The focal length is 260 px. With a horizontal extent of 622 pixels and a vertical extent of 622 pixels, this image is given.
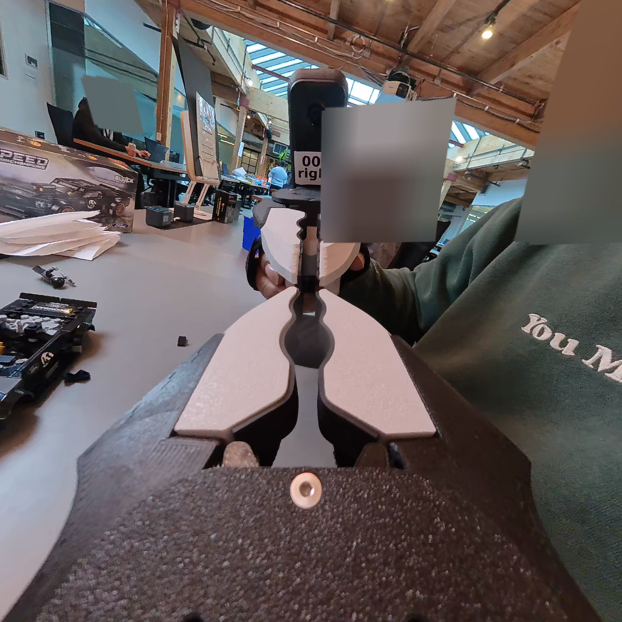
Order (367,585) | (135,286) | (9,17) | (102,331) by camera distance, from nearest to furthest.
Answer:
(367,585) → (102,331) → (135,286) → (9,17)

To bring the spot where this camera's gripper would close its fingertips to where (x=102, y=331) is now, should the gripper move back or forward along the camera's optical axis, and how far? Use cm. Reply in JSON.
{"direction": "forward", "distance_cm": 15.2}

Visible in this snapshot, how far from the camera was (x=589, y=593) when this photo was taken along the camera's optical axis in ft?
0.403

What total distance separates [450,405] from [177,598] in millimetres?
67

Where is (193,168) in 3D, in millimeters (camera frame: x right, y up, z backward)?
(-464, 563, -1031)

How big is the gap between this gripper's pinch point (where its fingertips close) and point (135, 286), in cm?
38.4

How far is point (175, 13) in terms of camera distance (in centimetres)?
393.0

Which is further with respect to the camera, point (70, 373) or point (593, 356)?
point (70, 373)

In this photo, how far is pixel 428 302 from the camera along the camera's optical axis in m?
0.405

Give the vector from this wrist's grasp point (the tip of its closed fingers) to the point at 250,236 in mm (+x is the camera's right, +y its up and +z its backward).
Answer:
(-188, 225, -679)

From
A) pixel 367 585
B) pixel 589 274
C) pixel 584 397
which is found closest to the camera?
pixel 367 585

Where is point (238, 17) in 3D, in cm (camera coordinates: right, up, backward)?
(-108.2, 438.3, -389.9)

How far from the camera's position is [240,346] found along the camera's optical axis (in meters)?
0.088

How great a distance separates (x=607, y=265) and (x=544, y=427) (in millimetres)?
129

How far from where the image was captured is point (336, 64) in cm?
417.1

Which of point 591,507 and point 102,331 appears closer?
point 591,507

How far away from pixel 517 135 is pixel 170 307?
20.107 ft

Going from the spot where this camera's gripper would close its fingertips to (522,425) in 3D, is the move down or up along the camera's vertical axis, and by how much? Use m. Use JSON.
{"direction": "down", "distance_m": 0.091}

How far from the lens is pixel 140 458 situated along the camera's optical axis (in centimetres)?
5.7

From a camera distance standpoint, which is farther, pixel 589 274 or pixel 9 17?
pixel 9 17

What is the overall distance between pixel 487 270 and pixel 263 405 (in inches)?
12.29

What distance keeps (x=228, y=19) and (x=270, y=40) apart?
667mm

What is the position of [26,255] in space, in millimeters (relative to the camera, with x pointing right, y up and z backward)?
(-396, 77, -362)

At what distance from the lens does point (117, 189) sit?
557 mm

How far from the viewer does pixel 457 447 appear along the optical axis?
0.061m

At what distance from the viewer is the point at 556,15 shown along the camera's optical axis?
2.821m

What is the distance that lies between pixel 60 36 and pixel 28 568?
23.674 feet
